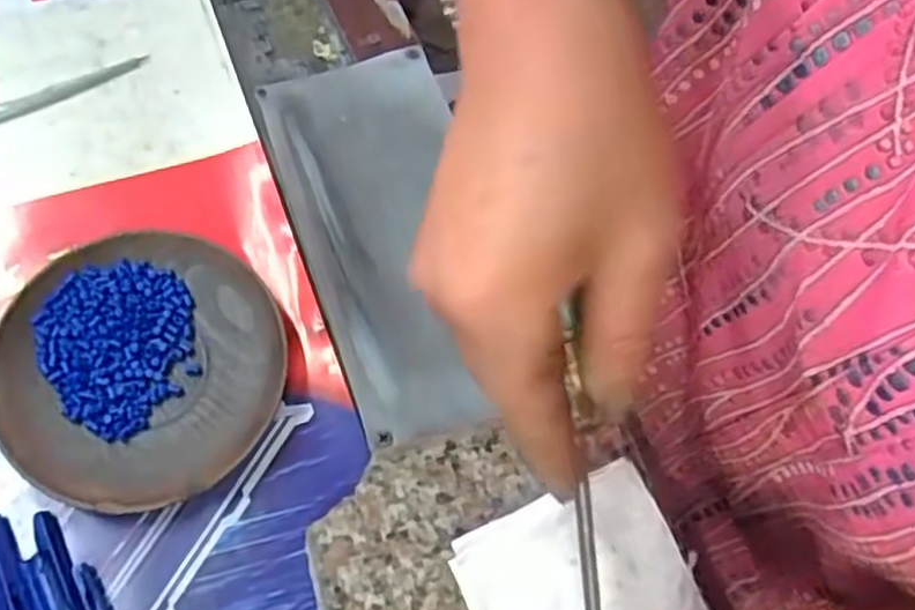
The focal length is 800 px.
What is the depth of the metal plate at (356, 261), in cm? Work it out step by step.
Endpoints: (343, 66), (433, 434)
Physical span ≈ 17.6 cm
Apparent span = √((433 - 343)² + (434 - 66)²) = 379 px
Distance from the camera = focal length × physical span / apparent span = 800 × 17.6 / 379 = 37.2 cm
